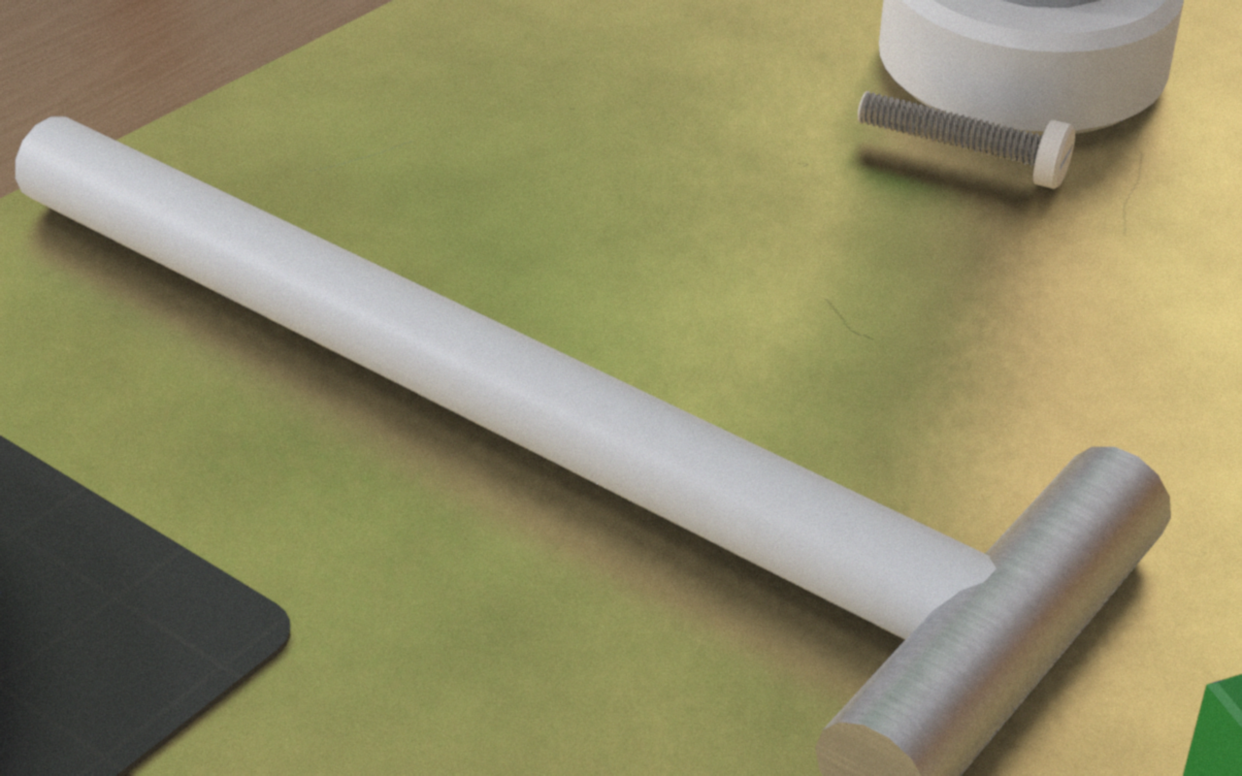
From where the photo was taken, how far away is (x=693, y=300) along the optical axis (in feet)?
1.984

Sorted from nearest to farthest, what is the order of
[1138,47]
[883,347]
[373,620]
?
1. [373,620]
2. [883,347]
3. [1138,47]

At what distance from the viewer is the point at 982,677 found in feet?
1.517

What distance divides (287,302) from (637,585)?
0.409 ft

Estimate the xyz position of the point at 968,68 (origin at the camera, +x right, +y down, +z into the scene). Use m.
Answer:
(0.103, -0.094, 0.663)

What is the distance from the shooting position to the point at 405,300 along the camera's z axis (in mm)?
559

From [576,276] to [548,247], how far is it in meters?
0.016

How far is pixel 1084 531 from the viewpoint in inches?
19.53

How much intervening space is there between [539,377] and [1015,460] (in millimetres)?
120

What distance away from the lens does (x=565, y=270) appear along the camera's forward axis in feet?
2.016

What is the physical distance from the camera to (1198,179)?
2.154 ft

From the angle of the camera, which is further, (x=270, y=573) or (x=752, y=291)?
(x=752, y=291)

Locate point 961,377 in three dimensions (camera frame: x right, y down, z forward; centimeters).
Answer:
(8.8, -0.3, 58.0)

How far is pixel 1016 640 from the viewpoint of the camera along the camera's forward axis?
47.1cm

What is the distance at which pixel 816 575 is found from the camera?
0.500m

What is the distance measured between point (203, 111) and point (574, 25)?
12.4 centimetres

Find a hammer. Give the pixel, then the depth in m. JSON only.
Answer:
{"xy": [669, 461], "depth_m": 0.517}
